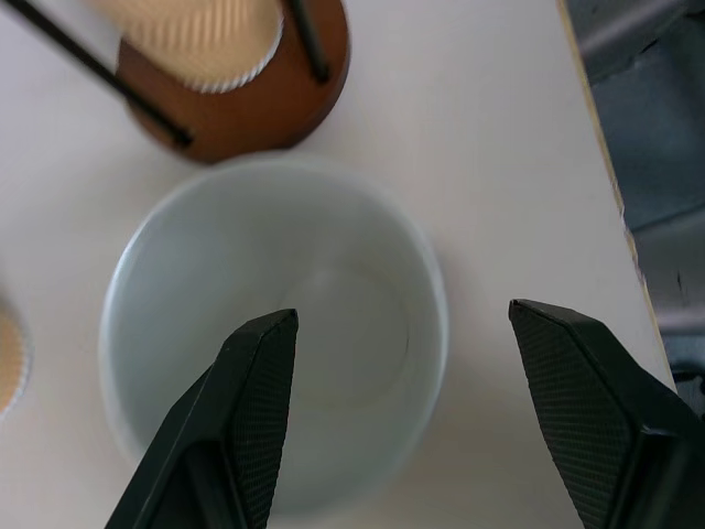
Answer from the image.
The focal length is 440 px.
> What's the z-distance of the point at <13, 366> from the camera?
roughly 19.2cm
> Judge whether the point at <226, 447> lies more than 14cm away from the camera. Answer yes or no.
no
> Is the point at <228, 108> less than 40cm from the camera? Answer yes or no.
yes
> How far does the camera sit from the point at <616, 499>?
roughly 6.4cm
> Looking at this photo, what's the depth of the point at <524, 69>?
roughly 17.6cm
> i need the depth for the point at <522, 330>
roughly 9.8cm
